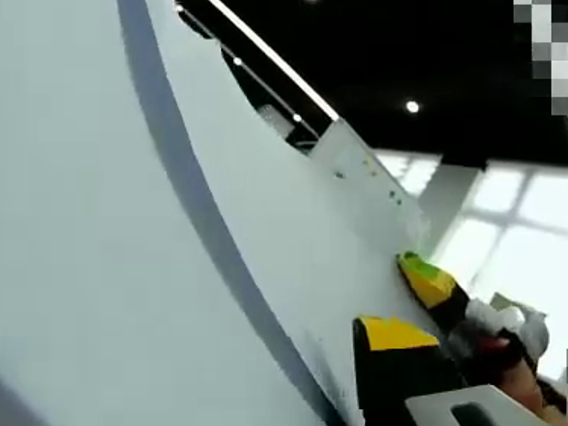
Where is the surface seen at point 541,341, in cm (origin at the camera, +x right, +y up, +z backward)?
(22.7, -13.1, -20.5)

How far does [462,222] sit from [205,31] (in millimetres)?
4482

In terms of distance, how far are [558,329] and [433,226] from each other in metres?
1.79

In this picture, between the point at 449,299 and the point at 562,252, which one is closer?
the point at 449,299

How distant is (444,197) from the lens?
3193 millimetres

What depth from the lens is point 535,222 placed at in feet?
7.01

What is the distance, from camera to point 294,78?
4.10 meters

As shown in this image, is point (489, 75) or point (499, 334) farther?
point (489, 75)

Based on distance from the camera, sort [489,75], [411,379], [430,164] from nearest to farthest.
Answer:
[411,379], [489,75], [430,164]

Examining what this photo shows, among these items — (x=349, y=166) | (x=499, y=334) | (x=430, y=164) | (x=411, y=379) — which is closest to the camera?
(x=411, y=379)

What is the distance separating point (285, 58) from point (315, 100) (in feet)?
2.52

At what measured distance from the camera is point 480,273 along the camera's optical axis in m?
2.38

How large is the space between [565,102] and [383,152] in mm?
3211

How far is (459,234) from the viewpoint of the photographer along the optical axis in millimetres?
2800

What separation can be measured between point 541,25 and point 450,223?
7.120 ft

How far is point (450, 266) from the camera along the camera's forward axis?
2.70 meters

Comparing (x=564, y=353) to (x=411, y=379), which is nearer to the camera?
(x=411, y=379)

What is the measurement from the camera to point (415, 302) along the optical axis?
212mm

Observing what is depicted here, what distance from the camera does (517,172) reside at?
100.12 inches

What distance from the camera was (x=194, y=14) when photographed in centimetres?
407.1

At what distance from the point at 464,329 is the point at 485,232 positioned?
9.607ft

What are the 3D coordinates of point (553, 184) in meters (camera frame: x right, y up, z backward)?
(2.407, 0.166, -2.114)

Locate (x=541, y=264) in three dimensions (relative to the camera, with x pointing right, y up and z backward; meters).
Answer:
(2.007, -0.500, -1.914)
